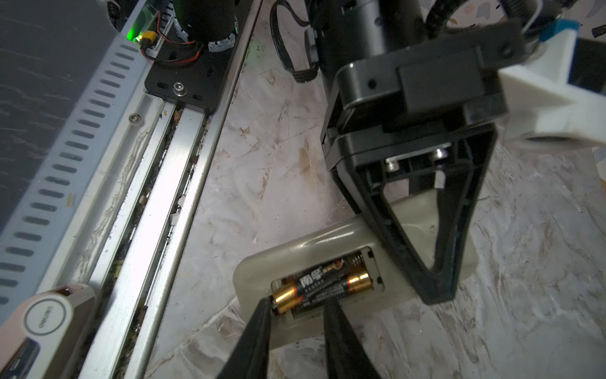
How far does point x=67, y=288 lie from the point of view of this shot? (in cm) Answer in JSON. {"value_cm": 15.6}
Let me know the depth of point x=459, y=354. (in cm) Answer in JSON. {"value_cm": 24.7}
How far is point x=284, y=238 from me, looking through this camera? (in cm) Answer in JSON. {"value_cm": 22.6}
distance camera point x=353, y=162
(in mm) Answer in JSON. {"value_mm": 91}
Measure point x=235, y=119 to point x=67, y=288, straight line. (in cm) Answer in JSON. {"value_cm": 19.4}
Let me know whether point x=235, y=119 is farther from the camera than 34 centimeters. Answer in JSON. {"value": false}
